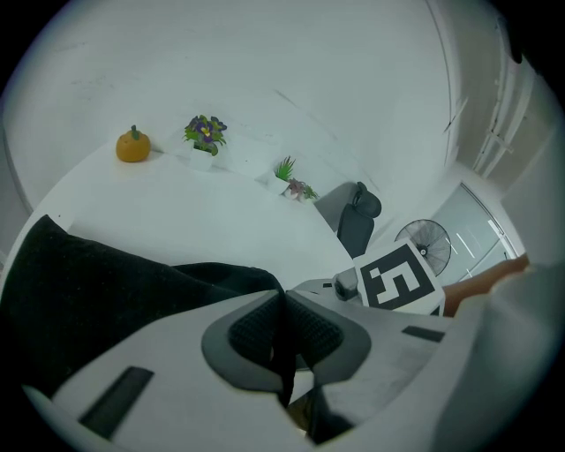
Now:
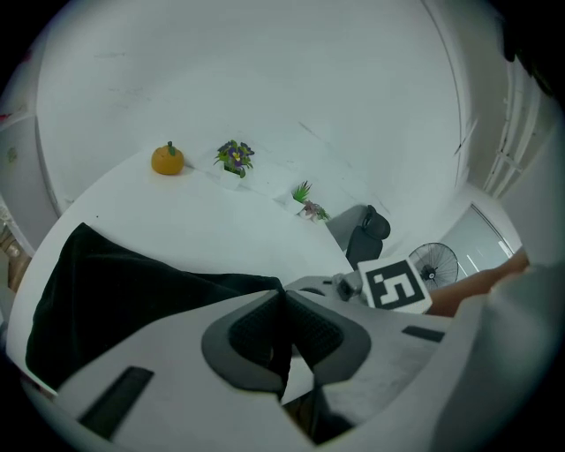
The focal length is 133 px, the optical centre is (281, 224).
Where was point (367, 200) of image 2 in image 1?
[356, 177]
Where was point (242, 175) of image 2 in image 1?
[214, 152]
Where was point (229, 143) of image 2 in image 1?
[197, 118]
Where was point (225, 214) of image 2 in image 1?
[196, 198]
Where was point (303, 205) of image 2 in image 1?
[287, 183]
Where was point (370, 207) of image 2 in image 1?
[359, 183]
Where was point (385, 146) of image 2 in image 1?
[373, 117]
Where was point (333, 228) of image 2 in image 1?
[322, 207]
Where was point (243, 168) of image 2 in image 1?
[214, 144]
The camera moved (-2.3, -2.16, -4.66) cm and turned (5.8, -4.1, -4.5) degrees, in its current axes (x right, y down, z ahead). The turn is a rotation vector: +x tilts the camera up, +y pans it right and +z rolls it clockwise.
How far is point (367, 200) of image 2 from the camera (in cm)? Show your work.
In image 1: (356, 177)
Lens distortion: too large to triangulate
Estimated depth ≈ 72.9 cm
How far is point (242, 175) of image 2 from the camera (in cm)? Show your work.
In image 1: (214, 152)
Lens distortion: too large to triangulate
Estimated depth ≈ 40.2 cm
